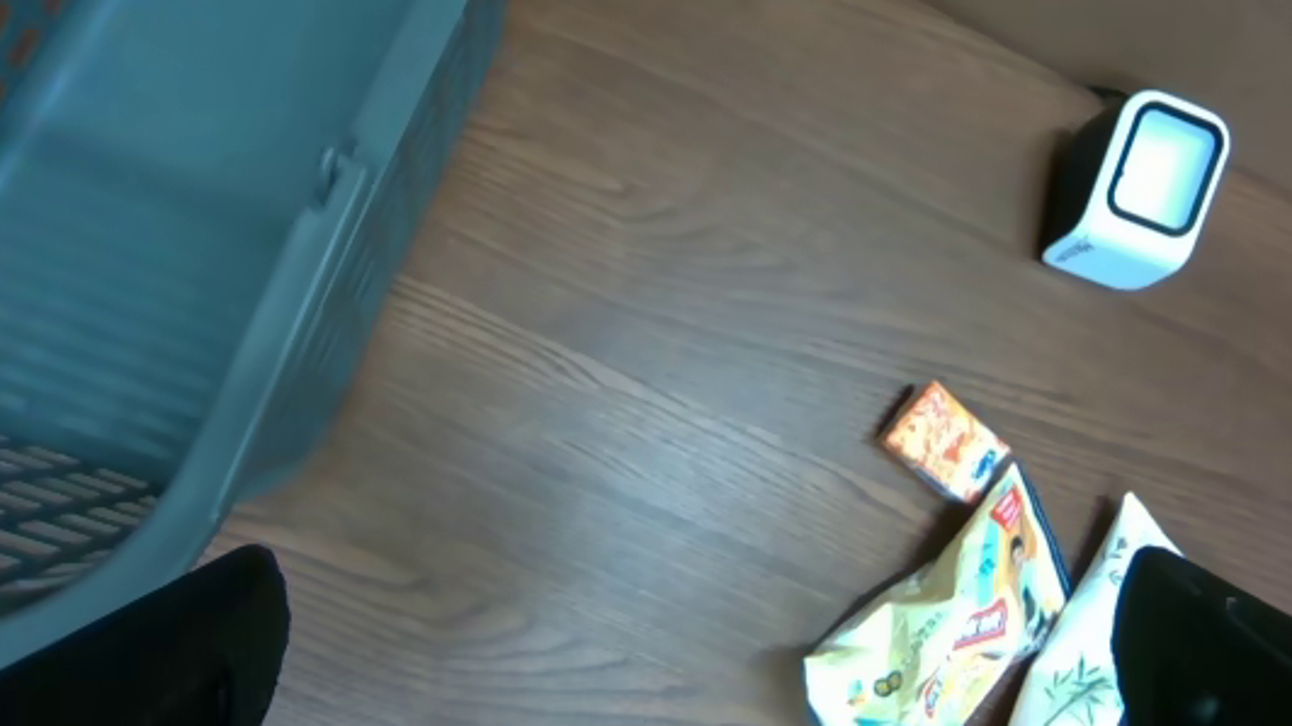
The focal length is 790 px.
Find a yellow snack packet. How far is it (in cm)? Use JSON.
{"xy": [911, 661], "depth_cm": 47.6}
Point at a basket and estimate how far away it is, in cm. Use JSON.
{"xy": [200, 42], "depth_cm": 48.3}
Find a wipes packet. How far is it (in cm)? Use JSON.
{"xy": [1057, 698], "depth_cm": 51.5}
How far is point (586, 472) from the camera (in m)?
0.503
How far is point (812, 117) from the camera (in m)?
0.592
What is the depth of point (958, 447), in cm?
52.9
